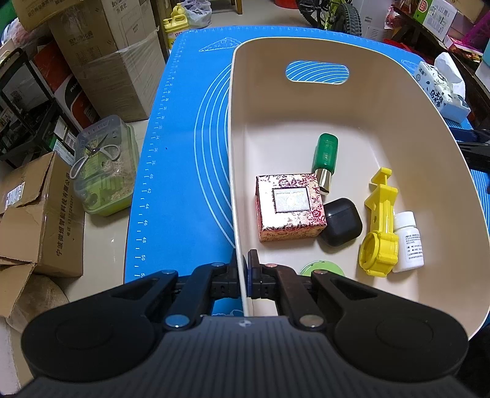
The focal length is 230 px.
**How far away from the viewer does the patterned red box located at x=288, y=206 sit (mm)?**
Roughly 200 millimeters.

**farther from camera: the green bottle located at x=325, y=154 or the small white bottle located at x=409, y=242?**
The green bottle.

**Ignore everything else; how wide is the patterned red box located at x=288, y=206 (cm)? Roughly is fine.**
Roughly 6 centimeters.

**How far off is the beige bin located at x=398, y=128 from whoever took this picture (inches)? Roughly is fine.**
Roughly 9 inches.

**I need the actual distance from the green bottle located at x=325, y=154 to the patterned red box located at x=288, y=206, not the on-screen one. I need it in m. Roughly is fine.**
Roughly 0.09 meters.

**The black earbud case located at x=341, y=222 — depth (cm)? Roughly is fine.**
Roughly 21 centimeters.

